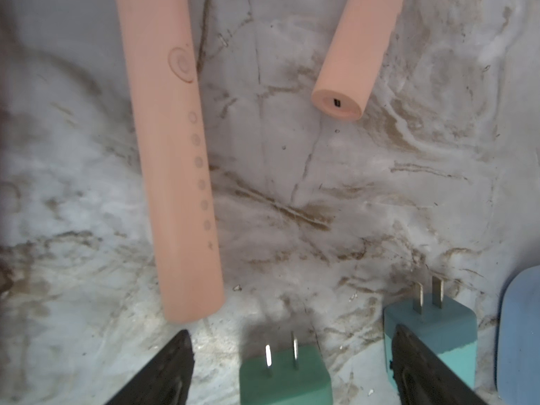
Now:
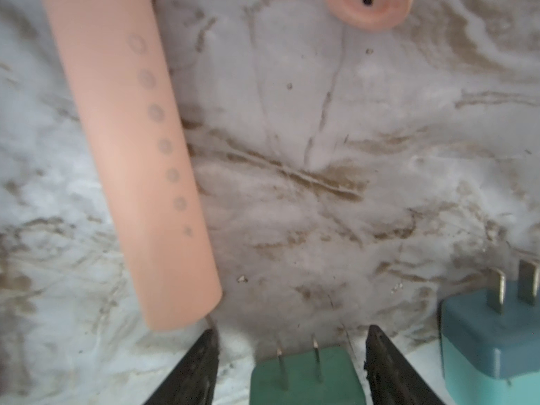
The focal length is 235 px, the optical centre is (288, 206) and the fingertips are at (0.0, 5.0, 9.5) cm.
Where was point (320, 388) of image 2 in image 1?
[297, 373]
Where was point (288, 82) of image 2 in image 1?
[283, 145]
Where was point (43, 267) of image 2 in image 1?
[64, 274]
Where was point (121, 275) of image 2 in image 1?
[135, 282]
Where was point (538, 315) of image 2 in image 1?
[444, 314]
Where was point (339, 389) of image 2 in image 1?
[312, 374]
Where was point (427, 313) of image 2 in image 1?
[375, 318]
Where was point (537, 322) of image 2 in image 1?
[443, 319]
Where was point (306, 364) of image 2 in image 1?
[286, 357]
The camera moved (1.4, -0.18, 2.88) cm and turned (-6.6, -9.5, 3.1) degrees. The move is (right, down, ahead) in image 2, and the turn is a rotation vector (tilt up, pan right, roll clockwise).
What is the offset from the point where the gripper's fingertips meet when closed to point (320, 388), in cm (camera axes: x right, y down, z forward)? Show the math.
Same point in image 1: (297, 373)
Lens distortion: small
With the camera's turn undone = (297, 373) rotated by (6.6, 9.5, -3.1) degrees = (343, 337)
Parallax in y = 337 - 388 = -51 px
Pixels from centre = 337 - 206 = 131 px
Depth = (focal length · move down - pixels from centre · move ahead) / parallax = (235 · (-0.18) - 131 · 2.88) / (-51) = (-42.3 - 377.28) / (-51) = -419.58 / (-51) = 8.2 cm
Right of the camera ≈ 1.1 cm
Down from the camera ≈ 5.9 cm
Offset = (right, down, depth) - fingertips = (1.1, 5.9, 8.2) - (0.0, 5.0, 9.5) = (1.1, 0.9, -1.3) cm
Between the fingers? yes
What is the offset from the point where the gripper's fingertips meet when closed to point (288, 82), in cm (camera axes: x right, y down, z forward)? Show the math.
Same point in image 1: (283, 145)
Lens distortion: small, but non-square pixels can throw off triangulation
Depth ≈ 7.8 cm
Right of the camera ≈ 0.0 cm
Down from the camera ≈ -3.8 cm
Offset = (right, down, depth) - fingertips = (0.0, -3.8, 7.8) - (0.0, 5.0, 9.5) = (0.0, -8.8, -1.7) cm
Between the fingers? no
